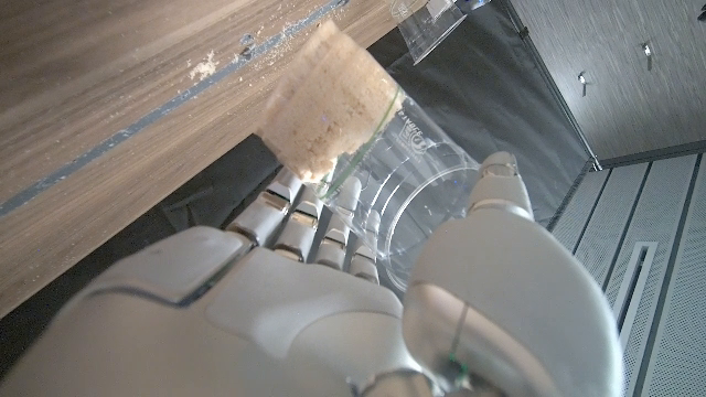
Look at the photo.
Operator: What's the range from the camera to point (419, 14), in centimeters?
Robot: 37.6 cm.
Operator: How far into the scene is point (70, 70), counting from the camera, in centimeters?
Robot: 15.3 cm.
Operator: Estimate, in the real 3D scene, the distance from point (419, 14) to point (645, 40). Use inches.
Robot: 78.0 in.
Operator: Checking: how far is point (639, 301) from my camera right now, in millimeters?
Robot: 1193 mm.
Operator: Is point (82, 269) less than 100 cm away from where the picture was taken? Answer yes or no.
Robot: Yes.
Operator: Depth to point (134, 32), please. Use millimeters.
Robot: 164 mm.
